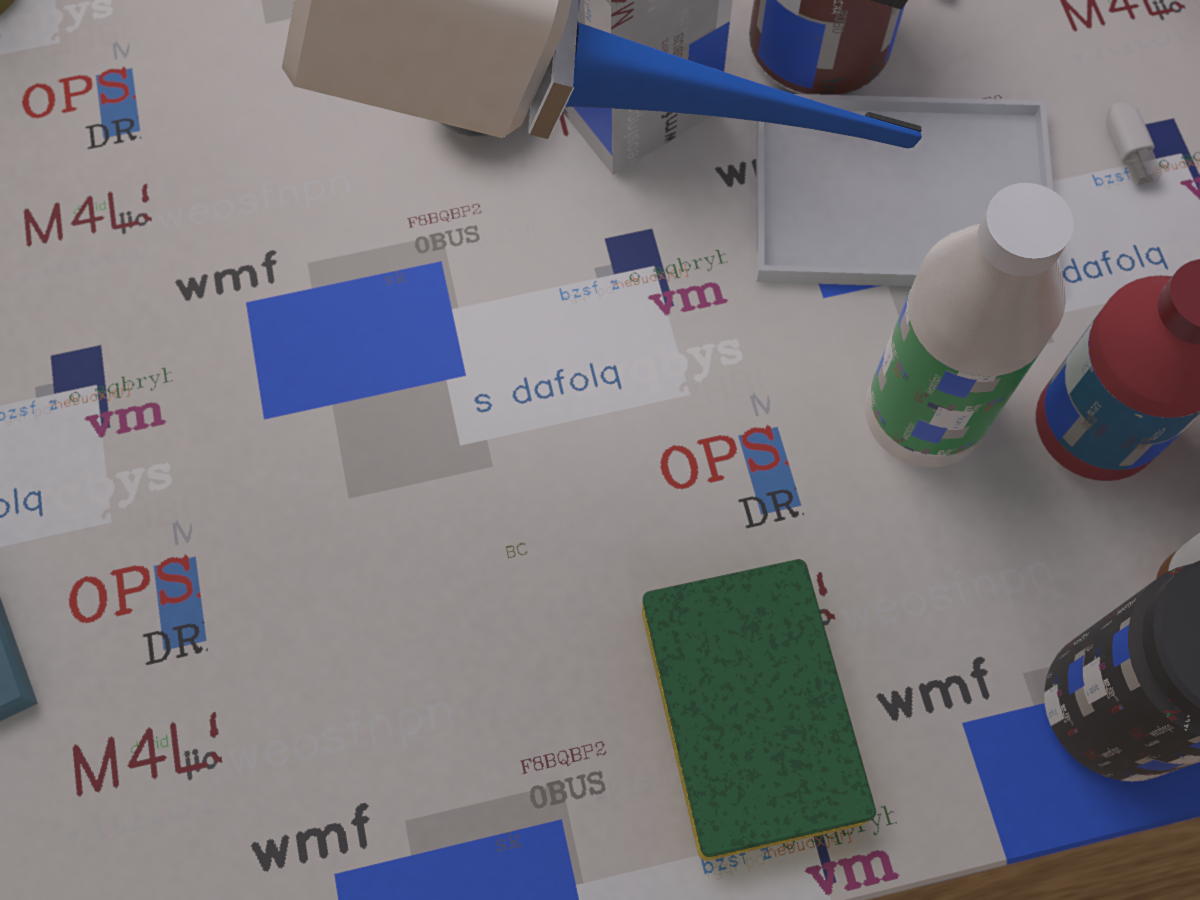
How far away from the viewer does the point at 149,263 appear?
665 millimetres

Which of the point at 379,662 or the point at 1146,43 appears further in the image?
the point at 1146,43

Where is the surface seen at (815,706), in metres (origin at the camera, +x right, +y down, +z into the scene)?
(0.088, 0.105, 0.556)

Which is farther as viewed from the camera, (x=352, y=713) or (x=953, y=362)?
(x=352, y=713)

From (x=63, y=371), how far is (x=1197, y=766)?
1.771 feet

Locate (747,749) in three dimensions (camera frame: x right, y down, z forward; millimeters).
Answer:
(60, 122, 550)

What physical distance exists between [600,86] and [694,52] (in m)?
0.297

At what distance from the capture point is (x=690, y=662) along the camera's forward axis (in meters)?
0.563

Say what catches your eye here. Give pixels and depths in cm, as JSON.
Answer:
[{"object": "sponge", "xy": [755, 710], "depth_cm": 55.6}, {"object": "tray", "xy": [887, 190], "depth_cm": 67.0}]

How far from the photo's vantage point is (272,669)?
0.592 meters

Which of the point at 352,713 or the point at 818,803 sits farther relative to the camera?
the point at 352,713

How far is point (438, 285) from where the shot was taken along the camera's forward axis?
0.658 meters

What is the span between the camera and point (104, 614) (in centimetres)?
60.2

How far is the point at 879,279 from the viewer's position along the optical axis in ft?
2.130

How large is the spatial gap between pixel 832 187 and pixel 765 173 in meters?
0.034

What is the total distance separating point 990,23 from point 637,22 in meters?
0.231

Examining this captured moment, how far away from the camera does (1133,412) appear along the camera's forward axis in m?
0.550

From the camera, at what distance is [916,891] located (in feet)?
4.657
